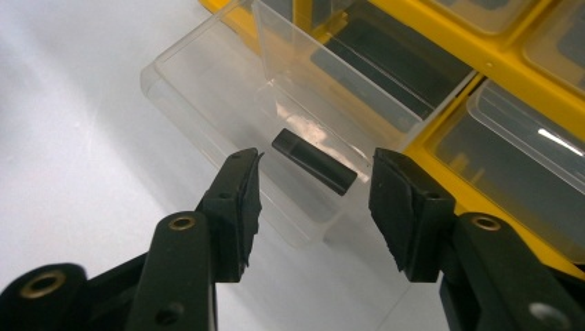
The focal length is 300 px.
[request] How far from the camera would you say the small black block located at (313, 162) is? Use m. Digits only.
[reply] 0.205
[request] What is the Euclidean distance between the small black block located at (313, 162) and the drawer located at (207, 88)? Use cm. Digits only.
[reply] 12.3
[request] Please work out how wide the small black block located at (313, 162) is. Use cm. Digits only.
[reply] 1.7
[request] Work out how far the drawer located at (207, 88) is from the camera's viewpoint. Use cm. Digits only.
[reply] 26.1
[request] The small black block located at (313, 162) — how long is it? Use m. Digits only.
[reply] 0.060
